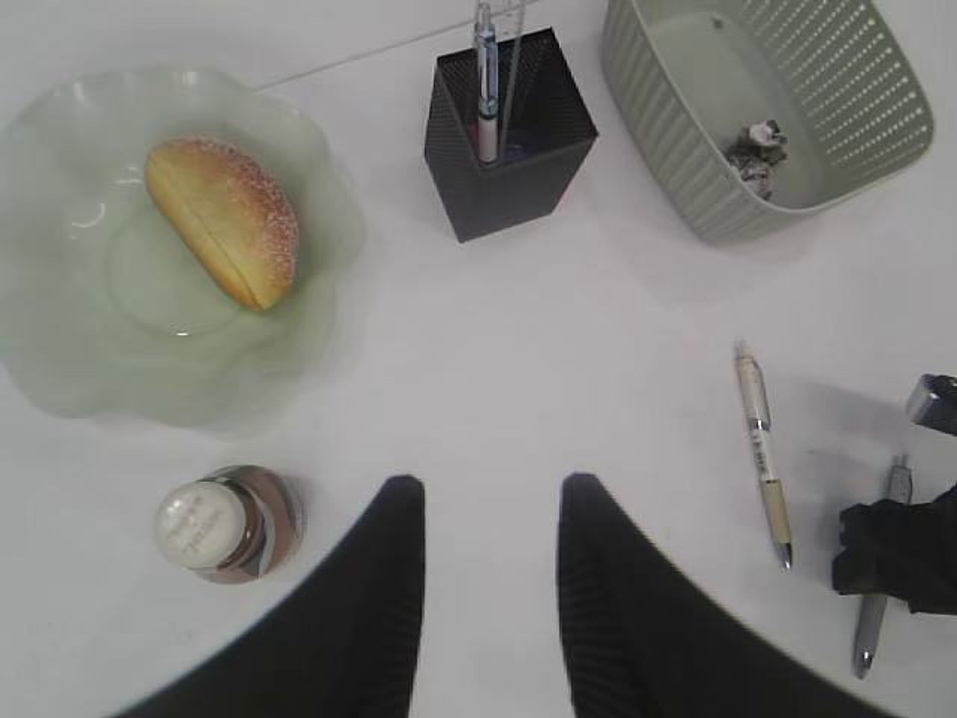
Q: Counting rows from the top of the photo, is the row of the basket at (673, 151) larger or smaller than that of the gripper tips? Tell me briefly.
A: The row number is smaller for the basket at (673, 151).
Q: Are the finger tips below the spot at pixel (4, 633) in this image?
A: No.
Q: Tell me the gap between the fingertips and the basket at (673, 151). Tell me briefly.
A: Around 0.403 metres, I'd say.
